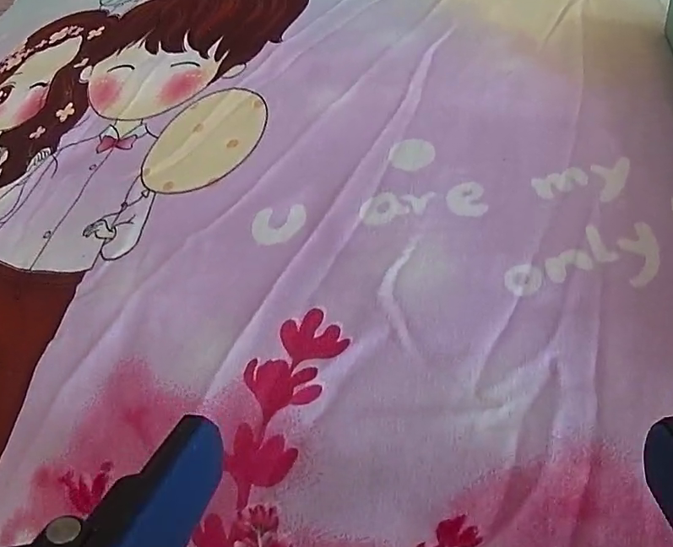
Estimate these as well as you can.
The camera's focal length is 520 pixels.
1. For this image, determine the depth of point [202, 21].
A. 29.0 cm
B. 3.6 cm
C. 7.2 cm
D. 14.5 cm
A
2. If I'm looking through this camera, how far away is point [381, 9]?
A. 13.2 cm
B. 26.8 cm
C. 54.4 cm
B
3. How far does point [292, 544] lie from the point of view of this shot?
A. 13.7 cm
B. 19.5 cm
A
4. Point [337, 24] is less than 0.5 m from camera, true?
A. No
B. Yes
B
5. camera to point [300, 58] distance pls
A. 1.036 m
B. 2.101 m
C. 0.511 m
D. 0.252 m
D
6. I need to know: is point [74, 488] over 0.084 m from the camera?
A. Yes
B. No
A
